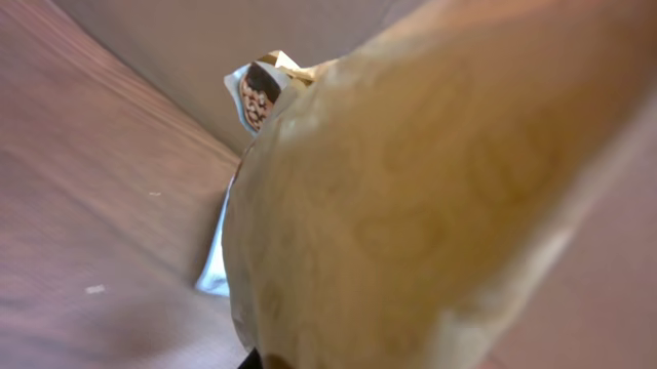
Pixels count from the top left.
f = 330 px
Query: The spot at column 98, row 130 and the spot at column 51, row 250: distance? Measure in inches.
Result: 5.6
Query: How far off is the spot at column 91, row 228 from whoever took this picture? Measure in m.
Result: 0.327
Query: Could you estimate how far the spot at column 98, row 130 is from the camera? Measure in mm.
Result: 374
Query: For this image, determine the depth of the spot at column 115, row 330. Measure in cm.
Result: 29.8
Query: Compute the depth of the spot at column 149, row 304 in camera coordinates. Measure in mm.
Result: 321
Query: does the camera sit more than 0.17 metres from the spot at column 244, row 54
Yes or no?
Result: Yes
